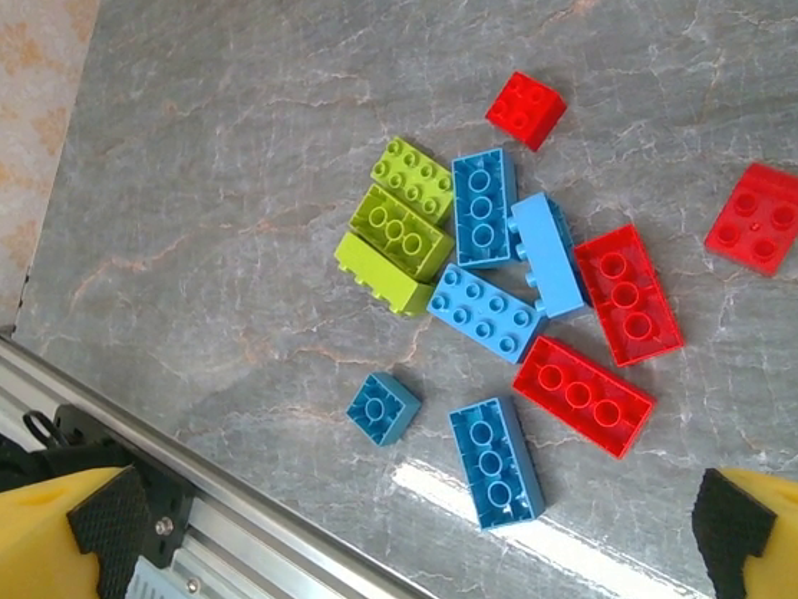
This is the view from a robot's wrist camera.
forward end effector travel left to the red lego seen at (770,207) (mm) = 171
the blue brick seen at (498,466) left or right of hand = right
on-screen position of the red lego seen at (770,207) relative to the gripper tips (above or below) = above
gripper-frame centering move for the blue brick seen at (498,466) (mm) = right: 44, down: 150
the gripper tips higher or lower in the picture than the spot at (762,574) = higher
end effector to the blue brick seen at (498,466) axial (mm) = 161
